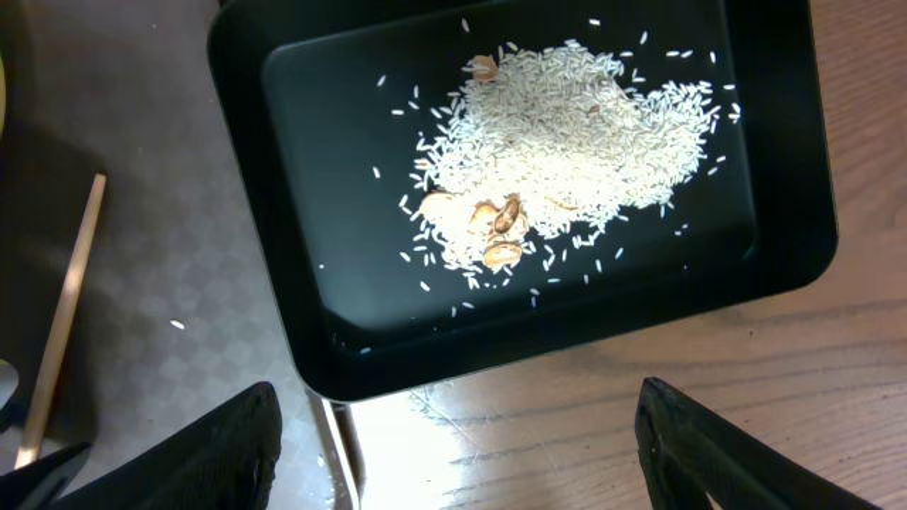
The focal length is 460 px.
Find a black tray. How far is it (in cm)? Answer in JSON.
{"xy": [754, 248], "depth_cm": 26.5}
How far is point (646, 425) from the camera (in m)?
0.091
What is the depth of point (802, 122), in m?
0.231
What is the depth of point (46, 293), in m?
0.236
